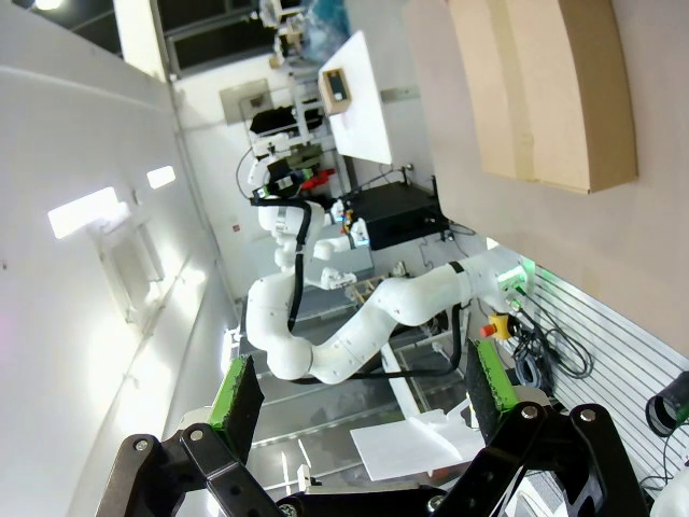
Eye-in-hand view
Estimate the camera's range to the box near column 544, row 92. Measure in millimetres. 396 mm.
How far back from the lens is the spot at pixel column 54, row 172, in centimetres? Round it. 200 cm.
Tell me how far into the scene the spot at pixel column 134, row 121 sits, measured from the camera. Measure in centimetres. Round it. 377 cm.
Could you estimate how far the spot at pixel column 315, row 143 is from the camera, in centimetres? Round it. 593 cm.
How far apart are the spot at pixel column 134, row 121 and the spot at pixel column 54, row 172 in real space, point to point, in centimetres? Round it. 210 cm.
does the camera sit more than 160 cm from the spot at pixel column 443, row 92 No.
